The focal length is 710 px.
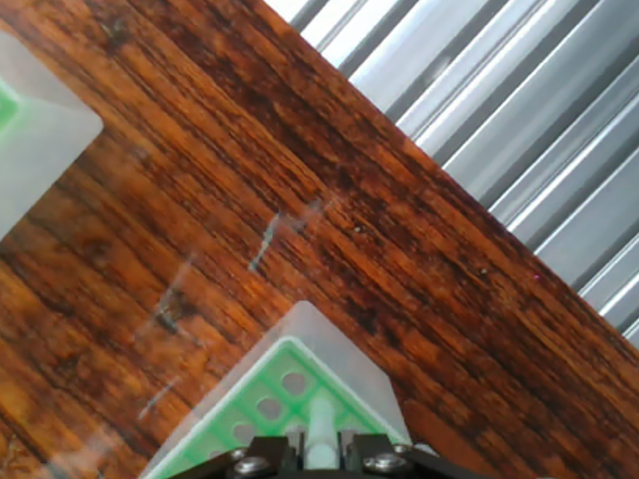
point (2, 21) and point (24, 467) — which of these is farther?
point (24, 467)

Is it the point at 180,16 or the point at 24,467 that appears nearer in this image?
the point at 180,16

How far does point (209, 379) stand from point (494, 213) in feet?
0.696

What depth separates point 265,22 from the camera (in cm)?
43.6

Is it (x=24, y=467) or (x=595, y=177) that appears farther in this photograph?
(x=24, y=467)

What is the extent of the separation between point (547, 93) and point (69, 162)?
0.299 meters

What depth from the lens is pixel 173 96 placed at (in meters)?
0.443

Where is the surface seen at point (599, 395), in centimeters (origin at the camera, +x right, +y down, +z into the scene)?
(18.0, 10.1, 45.3)

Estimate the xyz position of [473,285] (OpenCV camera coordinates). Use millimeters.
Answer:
(98, 29, 448)

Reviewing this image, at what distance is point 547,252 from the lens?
44.7cm

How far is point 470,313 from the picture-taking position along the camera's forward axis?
450 mm

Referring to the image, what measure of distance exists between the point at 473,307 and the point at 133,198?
227 mm

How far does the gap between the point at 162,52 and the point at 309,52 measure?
9.1cm

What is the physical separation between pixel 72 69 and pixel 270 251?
0.165m

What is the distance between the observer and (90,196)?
1.480 feet

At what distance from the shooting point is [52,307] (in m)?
0.459

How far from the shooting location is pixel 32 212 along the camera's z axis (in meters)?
0.453

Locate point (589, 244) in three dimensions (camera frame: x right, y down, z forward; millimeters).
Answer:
(171, 3, 446)

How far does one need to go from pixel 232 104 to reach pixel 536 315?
9.21 inches

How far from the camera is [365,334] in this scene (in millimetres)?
453

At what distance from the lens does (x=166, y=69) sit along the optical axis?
0.441 metres
